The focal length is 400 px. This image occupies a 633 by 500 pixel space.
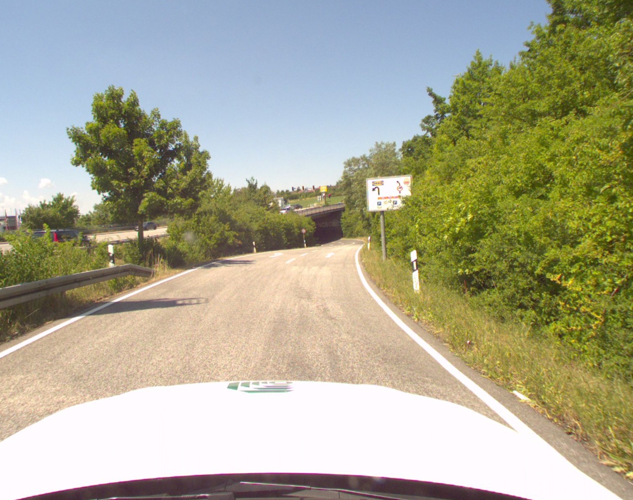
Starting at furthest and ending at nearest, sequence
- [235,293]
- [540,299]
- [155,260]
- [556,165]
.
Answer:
[155,260] > [235,293] > [556,165] > [540,299]

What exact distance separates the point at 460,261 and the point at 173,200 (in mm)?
10540

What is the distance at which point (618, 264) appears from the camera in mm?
4899

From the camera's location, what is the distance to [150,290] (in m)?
9.53

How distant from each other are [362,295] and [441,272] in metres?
2.19

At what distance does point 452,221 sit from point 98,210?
70036mm

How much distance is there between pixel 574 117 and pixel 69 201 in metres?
65.4

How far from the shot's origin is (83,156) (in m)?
15.8

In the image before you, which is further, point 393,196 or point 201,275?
point 393,196

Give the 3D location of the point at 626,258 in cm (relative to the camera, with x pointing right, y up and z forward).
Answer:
(280, -6, 421)

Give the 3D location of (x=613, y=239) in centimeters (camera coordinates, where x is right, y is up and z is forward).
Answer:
(352, 15, 550)

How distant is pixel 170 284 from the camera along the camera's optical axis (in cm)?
1060

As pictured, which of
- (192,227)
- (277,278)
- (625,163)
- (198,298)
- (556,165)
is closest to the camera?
(625,163)

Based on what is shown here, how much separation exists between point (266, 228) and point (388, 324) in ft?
104

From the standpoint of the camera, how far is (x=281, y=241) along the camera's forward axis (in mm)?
42232

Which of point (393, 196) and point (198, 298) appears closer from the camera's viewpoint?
point (198, 298)

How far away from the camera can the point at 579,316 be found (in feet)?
17.5

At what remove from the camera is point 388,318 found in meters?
7.18

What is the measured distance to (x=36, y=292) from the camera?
20.8 feet

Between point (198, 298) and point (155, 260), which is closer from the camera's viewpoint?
point (198, 298)

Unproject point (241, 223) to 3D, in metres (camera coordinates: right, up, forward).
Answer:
(-5.86, 2.00, 29.97)

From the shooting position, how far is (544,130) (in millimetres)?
9218

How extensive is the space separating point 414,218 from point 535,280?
24.8 feet
